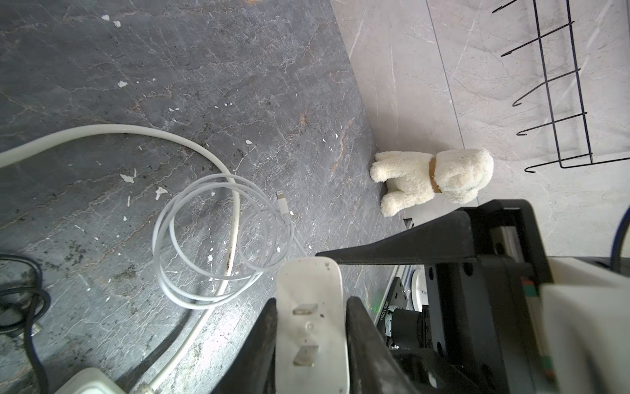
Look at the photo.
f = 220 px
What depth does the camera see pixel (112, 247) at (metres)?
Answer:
0.164 m
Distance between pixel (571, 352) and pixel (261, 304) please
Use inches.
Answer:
9.4 in
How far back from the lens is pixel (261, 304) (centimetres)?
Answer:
24.8 cm
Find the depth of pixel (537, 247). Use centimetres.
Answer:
9.3 cm
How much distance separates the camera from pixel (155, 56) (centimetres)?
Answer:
21.0 cm
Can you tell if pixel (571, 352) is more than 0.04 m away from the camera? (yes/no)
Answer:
yes
